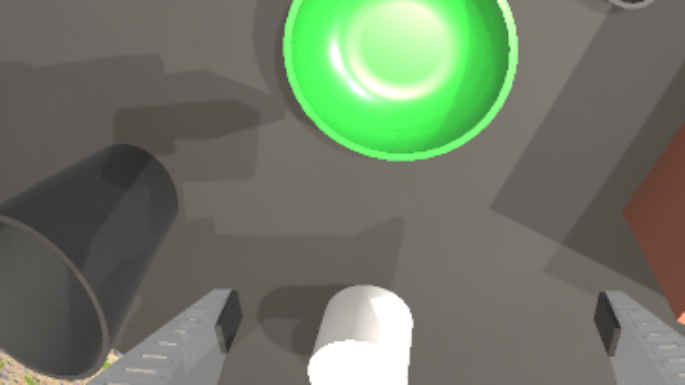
How far off is pixel (257, 124) from whoever took this picture? Roughly is fine. Tell me briefly.
Answer:
I'd estimate 27 centimeters.
How far off is the cylinder at (363, 349) from whoever took this picture? Roughly is fine. Tell me briefly.
Answer:
I'd estimate 25 centimeters.
How far off is pixel (526, 308) from whoever took this picture? Roughly is fine. Tell me briefly.
Answer:
I'd estimate 28 centimeters.
How far off is the bowl at (401, 48) from whoever took this picture? Roughly is fine. Tell me briefly.
Answer:
I'd estimate 23 centimeters.
How far off is the cup at (93, 236) from whoever took this picture? Roughly is fine. Tell me briefly.
Answer:
I'd estimate 21 centimeters.
